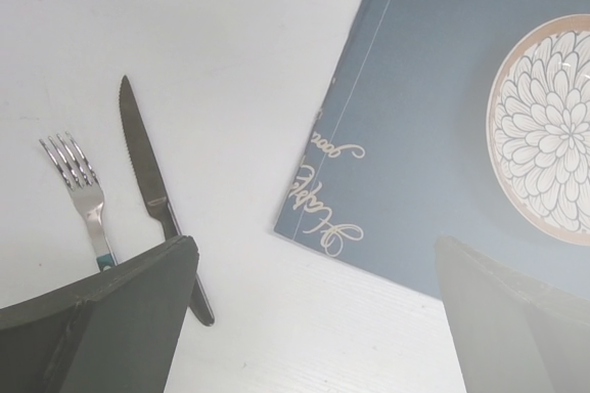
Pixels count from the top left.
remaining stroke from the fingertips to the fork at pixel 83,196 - 4.8in
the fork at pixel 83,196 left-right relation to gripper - left
